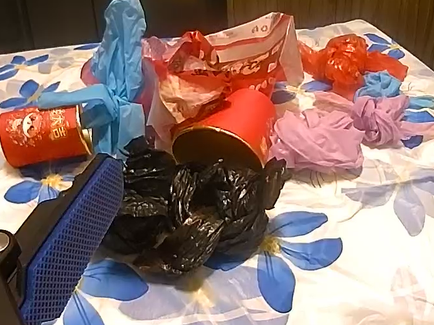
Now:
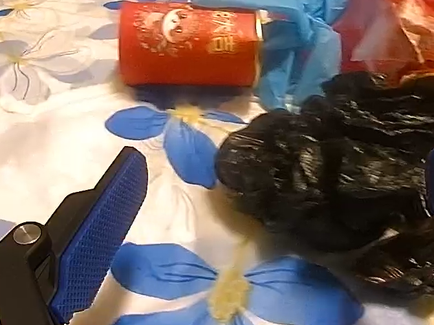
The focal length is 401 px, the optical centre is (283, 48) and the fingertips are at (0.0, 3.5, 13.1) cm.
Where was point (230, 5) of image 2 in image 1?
[60, 104]
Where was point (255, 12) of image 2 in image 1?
[75, 106]
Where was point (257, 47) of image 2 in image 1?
[79, 130]
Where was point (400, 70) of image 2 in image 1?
[171, 129]
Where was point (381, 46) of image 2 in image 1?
[157, 113]
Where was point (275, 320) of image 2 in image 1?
[96, 295]
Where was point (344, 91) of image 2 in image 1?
[126, 153]
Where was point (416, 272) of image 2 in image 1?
[174, 262]
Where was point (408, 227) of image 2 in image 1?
[169, 234]
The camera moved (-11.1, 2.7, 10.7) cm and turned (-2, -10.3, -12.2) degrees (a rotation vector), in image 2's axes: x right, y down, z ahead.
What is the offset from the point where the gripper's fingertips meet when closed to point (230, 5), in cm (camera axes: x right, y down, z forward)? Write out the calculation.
Match in image 1: (60, 104)
Lens distortion: too large to triangulate
Depth ~ 23.7 cm
Right of the camera = (x - centre x) * depth / focal length = (230 - 283) * 23.7 / 401 = -3.1 cm
Down from the camera = (y - centre y) * depth / focal length = (5 - 48) * 23.7 / 401 = -2.5 cm
From the fingertips = (right, down, depth) - fingertips = (-3.1, -2.5, 23.7) - (0.0, 3.5, 13.1) = (-3.1, -6.0, 10.6) cm
Would closing now pinch that exact spot? no
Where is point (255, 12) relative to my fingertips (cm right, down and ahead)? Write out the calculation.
Match in image 1: (75, 106)
Lens distortion: too large to triangulate
Depth ~ 23.6 cm
Right of the camera = (x - centre x) * depth / focal length = (255 - 283) * 23.6 / 401 = -1.6 cm
Down from the camera = (y - centre y) * depth / focal length = (12 - 48) * 23.6 / 401 = -2.1 cm
From the fingertips = (right, down, depth) - fingertips = (-1.6, -2.1, 23.6) - (0.0, 3.5, 13.1) = (-1.6, -5.6, 10.5) cm
Would closing now pinch that exact spot? no
